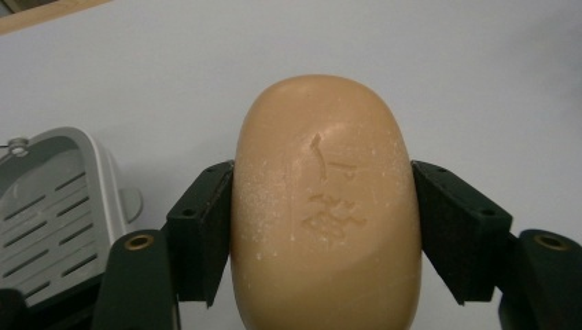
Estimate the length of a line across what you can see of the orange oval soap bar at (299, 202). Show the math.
Real span ≈ 5.2 cm
Edges: (232, 202), (416, 202)
Span in pixels = 416 − 232 = 184 px
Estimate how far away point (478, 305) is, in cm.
15.9
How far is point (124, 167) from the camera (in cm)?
20.9
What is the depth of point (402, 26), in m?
0.282
